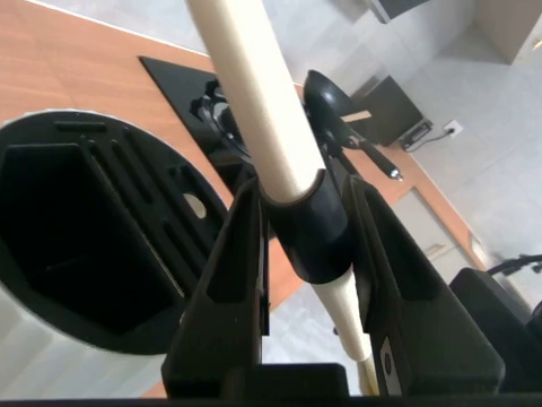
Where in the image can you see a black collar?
[309, 226]

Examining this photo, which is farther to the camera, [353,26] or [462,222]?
[462,222]

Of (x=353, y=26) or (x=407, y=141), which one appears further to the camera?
(x=407, y=141)

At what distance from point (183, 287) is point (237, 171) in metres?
0.514

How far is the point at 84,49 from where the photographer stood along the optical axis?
0.556m

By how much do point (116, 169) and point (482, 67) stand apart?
2094 mm

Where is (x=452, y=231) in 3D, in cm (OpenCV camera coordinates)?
(89.3, 13.7, 177.1)

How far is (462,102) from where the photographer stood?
6.134ft

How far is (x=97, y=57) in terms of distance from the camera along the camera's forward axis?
570mm

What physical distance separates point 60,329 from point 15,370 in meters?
0.027

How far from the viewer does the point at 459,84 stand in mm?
1866

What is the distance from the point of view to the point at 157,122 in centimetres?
58.4

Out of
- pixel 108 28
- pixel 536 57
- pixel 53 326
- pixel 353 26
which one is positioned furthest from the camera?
pixel 536 57

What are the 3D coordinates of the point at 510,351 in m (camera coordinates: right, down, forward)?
(0.100, 0.062, 0.148)

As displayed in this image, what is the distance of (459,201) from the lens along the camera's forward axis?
1.941 meters

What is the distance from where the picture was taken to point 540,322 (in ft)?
0.478

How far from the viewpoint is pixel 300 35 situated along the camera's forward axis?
1.045m

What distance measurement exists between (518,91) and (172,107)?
1819 millimetres
